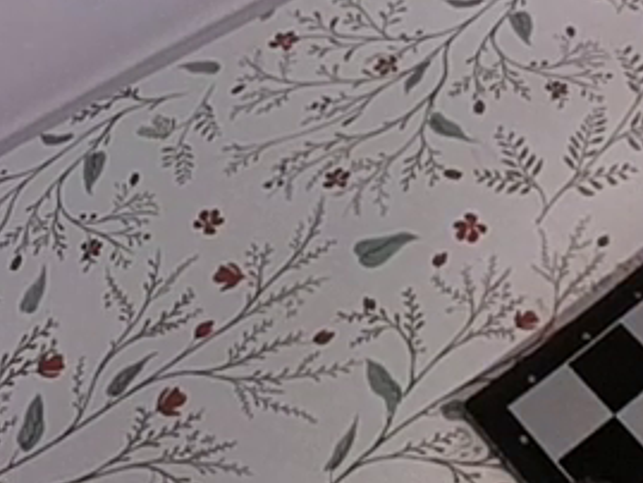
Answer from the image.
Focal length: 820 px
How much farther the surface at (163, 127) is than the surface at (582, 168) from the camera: 0.079 metres.
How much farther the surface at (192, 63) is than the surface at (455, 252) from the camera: 0.121 metres.
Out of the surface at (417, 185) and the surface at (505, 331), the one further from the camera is the surface at (417, 185).
